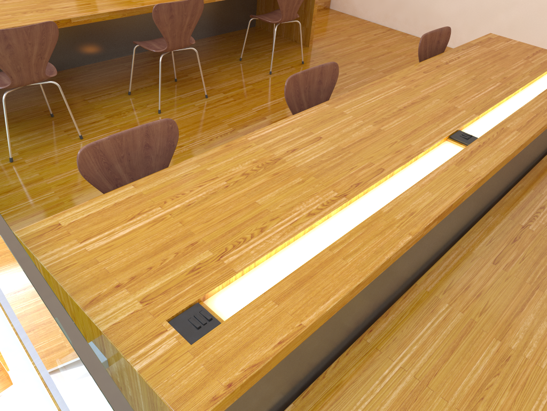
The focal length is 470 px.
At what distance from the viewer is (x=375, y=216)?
148cm

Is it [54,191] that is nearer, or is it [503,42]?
[54,191]

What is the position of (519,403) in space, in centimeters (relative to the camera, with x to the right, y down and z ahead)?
(70, 56, 135)

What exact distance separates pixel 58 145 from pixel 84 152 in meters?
1.45

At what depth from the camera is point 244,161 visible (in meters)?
1.67

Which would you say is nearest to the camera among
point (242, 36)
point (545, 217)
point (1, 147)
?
point (545, 217)

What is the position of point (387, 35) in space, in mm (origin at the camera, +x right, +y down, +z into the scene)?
(1209, -1804, 5024)

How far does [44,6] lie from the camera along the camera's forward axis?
2880 mm

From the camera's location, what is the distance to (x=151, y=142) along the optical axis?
168 cm

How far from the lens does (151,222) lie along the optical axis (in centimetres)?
137

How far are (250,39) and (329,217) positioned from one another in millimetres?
3488

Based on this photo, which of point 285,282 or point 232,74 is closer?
point 285,282

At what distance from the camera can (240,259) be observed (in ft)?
4.19

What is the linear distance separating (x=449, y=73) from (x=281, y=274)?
1.80 meters

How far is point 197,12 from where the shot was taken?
304cm

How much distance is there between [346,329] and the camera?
1.41m

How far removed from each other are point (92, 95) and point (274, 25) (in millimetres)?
1711

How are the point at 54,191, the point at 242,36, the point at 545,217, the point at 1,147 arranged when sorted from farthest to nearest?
1. the point at 242,36
2. the point at 1,147
3. the point at 54,191
4. the point at 545,217

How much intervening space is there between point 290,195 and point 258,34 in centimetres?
356

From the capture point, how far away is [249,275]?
4.15 ft

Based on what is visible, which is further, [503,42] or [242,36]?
[242,36]

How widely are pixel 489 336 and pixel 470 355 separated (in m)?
0.12

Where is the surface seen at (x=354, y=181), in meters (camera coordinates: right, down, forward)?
(0.28, -0.08, 1.63)
